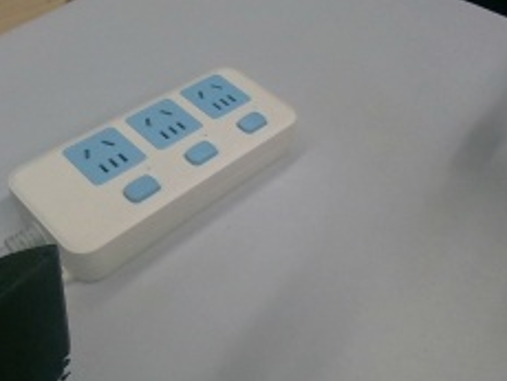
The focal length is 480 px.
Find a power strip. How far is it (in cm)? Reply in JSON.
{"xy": [109, 190], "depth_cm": 24.9}
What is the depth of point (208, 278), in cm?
25.9
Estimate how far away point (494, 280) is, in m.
0.282
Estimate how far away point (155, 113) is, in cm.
28.8
